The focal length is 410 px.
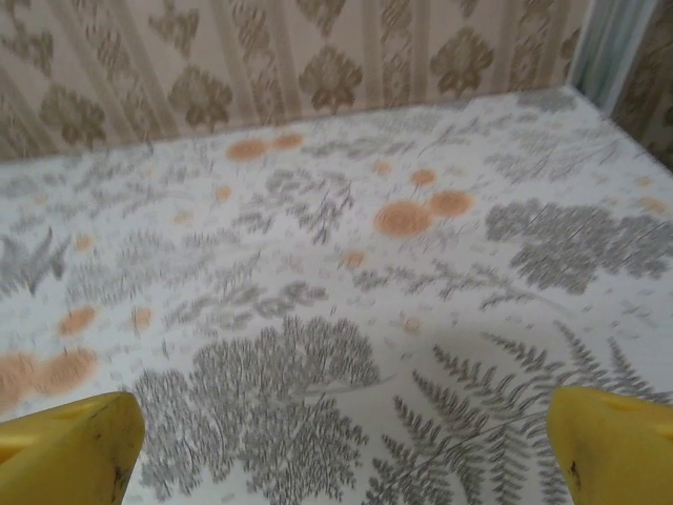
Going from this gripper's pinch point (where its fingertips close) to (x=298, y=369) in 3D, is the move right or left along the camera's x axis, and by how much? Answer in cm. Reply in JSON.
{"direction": "left", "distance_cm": 2.5}

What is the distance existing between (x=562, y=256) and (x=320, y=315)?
0.164m

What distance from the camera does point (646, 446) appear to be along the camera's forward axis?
0.218ft

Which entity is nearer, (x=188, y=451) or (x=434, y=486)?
(x=434, y=486)

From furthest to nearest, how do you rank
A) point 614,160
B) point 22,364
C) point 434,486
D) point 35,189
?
point 35,189 > point 614,160 > point 22,364 > point 434,486

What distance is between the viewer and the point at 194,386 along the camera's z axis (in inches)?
9.05

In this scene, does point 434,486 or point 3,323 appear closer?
point 434,486

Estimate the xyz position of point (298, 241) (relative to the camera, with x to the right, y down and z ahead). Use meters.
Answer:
(-0.031, -0.008, 0.304)

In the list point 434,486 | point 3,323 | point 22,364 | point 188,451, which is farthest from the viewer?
point 3,323

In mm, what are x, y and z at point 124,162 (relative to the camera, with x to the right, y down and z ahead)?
(-214, -89, 406)

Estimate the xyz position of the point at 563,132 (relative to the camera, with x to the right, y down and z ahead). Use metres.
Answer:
(0.203, -0.109, 0.370)

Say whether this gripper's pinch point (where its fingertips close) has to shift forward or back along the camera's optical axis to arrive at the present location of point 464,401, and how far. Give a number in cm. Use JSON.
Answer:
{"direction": "forward", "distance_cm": 11.6}

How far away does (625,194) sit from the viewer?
0.305m

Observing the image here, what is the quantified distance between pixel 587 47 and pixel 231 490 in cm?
49.9

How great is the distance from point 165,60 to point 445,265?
0.341 metres

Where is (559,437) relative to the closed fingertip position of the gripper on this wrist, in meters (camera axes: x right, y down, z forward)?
(0.048, 0.006, -0.002)

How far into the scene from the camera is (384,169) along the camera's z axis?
355 millimetres

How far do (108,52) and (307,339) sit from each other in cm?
35.3

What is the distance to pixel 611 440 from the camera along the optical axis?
0.244ft

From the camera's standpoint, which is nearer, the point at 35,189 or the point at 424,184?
the point at 424,184

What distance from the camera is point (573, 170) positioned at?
330 millimetres

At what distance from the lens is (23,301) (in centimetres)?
28.9

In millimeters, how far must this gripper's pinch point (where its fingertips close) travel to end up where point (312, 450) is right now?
124

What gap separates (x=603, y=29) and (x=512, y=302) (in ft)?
1.066

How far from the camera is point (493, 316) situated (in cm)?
24.3

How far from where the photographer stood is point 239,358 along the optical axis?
0.240 m

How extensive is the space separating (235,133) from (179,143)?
5.8cm
